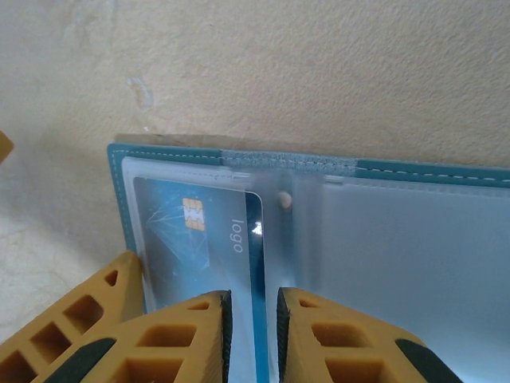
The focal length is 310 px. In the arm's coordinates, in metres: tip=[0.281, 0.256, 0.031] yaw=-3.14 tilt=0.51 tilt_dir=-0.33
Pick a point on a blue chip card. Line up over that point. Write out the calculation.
Blue chip card: at (199, 231)
Spot straight below the gripper: (274, 280)
Error right in the image ≈ -0.028 m
Error up in the image ≈ 0.012 m
Image right, in the arm's axes = (cos(yaw), sin(yaw)) = (cos(-3.14), sin(-3.14)) = (-1.000, -0.002)
Image up, in the arm's axes = (-sin(yaw), cos(yaw)) = (0.002, -1.000)
Move = error right * image right + error up * image up = -0.028 * (-1.000, -0.002) + 0.012 * (0.002, -1.000) = (0.028, -0.012) m
Target = tip + move = (0.281, 0.256) + (0.028, -0.012) = (0.309, 0.244) m
Length of the move = sqrt(0.028^2 + (-0.012)^2) = 0.030 m
Lined up before moving (within 0.02 m)? 0.030 >= 0.02, so no
